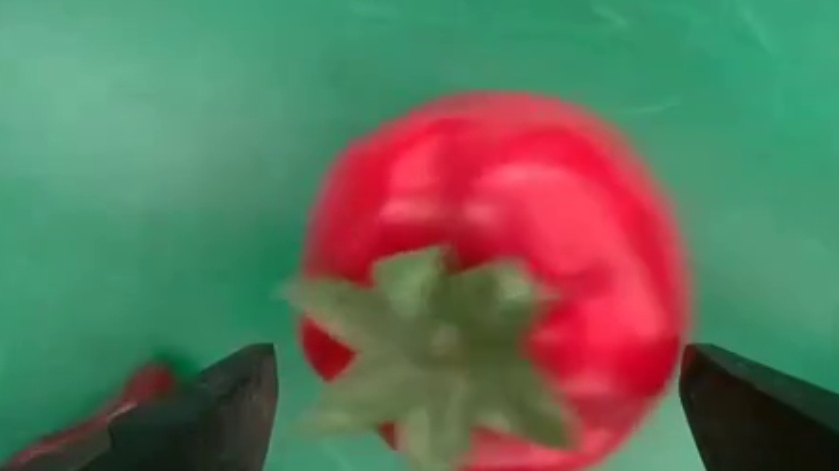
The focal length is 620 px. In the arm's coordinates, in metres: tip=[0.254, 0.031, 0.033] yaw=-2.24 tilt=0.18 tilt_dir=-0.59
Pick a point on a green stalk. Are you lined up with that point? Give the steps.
Green stalk: pixel (494, 296)
Going straight down, the gripper lands at: (496, 381)
Error right in the image ≈ -0.001 m
Error up in the image ≈ 0.018 m
Image right, in the arm's axes = (cos(yaw), sin(yaw)) = (cos(-2.24), sin(-2.24)) = (-0.620, -0.784)
Image up, in the arm's axes = (-sin(yaw), cos(yaw)) = (0.784, -0.620)
Move = error right × image right + error up × image up = -0.001 × (-0.620, -0.784) + 0.018 × (0.784, -0.620) = (0.015, -0.010) m
Goal = tip + move = (0.254, 0.031) + (0.015, -0.010) = (0.269, 0.021) m
Distance to move = √(0.015² + (-0.010)²) = 0.018 m
Lined up (within 0.02 m)? 0.018 < 0.02, so yes
